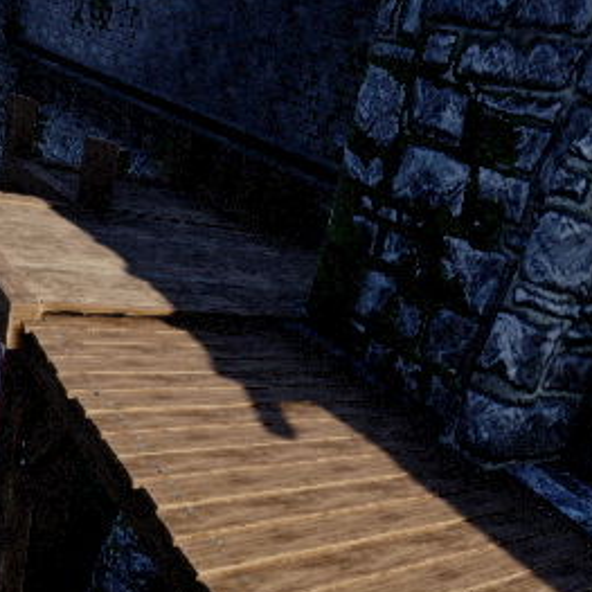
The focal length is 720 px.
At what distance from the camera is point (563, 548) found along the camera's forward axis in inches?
190

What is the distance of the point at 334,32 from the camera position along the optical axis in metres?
11.5

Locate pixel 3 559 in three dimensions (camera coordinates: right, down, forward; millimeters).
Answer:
(-2881, 2706, 7636)

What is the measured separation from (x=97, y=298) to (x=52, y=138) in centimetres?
1515

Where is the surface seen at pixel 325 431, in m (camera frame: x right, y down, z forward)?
(0.27, 1.13, 5.91)

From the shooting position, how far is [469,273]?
6287mm

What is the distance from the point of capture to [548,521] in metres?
5.18

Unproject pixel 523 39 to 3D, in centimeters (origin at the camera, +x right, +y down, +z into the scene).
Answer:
(190, -207, 597)

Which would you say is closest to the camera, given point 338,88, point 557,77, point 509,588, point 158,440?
point 509,588

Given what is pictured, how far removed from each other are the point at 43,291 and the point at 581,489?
206 inches

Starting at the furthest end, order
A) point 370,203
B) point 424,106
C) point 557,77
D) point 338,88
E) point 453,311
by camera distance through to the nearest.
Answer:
point 338,88, point 370,203, point 424,106, point 453,311, point 557,77

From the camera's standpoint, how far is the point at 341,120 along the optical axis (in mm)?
11313

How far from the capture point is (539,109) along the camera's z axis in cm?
577

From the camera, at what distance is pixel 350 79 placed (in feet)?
36.7

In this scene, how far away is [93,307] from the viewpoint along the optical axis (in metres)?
7.12

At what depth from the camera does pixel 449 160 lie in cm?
660

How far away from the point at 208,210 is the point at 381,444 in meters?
8.41

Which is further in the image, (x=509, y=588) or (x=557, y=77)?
(x=557, y=77)

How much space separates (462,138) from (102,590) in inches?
280

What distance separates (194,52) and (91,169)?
501 centimetres

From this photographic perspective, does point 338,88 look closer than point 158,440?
No

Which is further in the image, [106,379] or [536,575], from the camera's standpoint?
[106,379]

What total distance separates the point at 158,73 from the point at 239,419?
1149 centimetres
